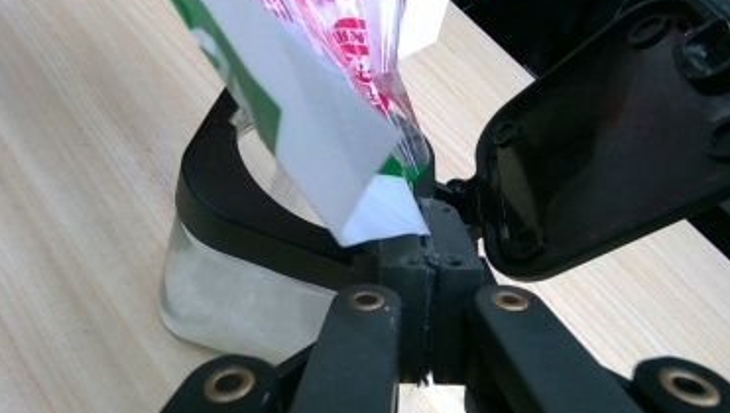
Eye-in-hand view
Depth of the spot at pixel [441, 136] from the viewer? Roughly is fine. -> 13 inches.
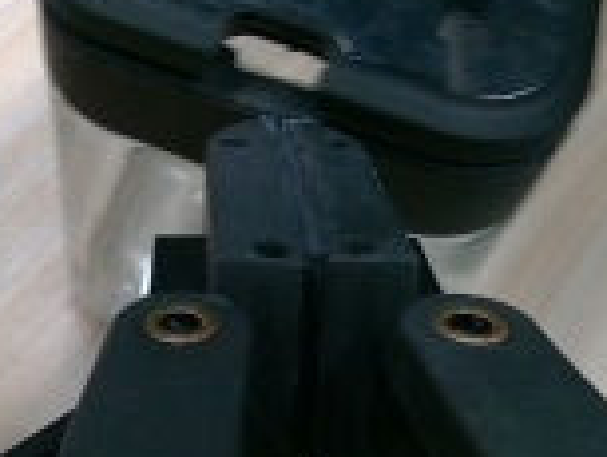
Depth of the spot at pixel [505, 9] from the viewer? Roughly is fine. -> 4 inches.
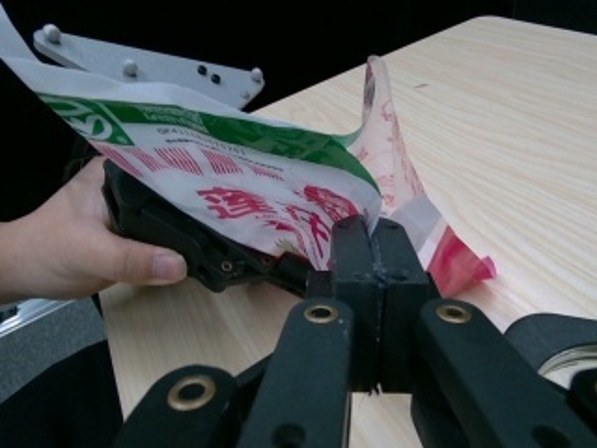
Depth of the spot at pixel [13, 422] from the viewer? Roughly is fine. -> 13 inches.
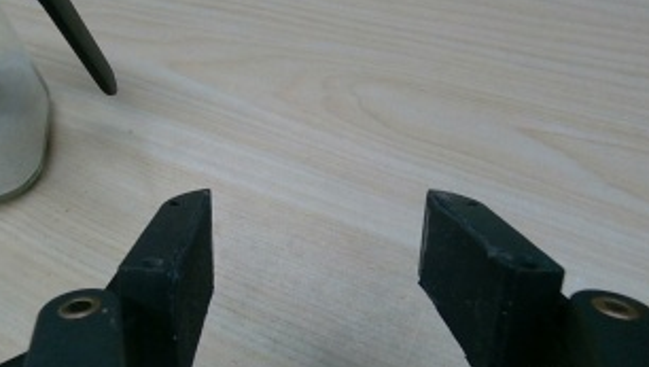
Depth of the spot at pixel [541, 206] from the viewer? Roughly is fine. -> 7 inches.
